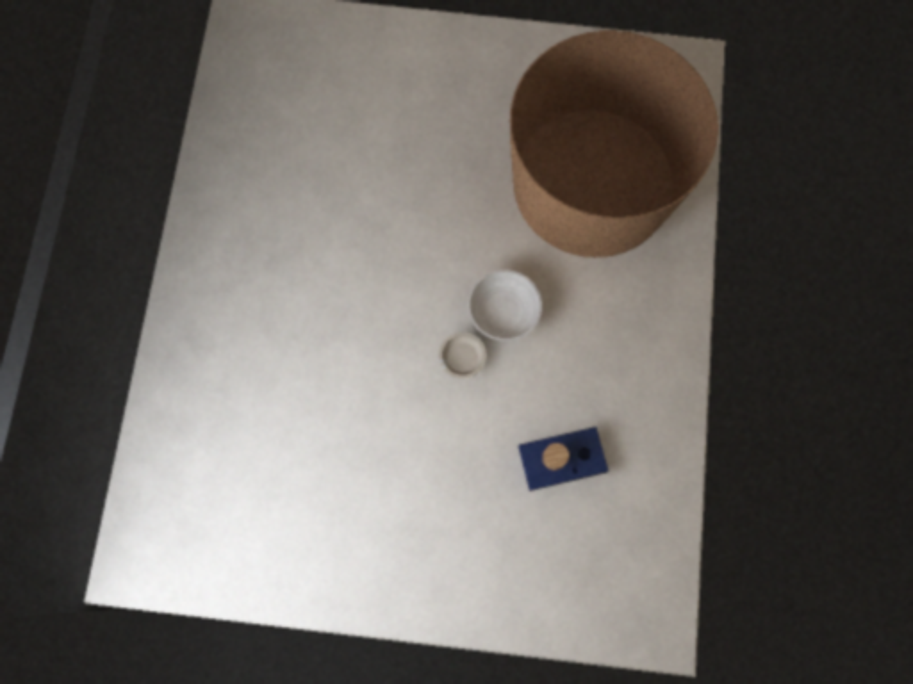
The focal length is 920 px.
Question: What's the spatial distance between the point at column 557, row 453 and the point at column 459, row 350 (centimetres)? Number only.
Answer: 17.7

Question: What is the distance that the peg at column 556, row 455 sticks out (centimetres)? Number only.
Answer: 2.4

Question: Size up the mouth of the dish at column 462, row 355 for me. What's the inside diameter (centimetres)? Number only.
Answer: 4.9

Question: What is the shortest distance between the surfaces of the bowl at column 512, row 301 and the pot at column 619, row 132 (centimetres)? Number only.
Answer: 5.9

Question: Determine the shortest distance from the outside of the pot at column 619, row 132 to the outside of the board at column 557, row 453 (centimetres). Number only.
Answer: 21.4

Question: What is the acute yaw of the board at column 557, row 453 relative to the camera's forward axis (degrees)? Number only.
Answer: 76

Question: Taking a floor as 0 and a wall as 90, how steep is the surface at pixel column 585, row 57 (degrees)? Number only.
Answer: 85

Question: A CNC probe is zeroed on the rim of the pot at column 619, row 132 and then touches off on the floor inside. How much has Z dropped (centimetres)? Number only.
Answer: 15.5

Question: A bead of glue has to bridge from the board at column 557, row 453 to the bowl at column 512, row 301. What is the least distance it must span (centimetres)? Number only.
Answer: 12.2

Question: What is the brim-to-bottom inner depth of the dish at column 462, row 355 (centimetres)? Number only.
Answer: 1.0

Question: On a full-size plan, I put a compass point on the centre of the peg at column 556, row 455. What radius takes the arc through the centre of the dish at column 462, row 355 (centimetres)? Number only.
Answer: 16.4

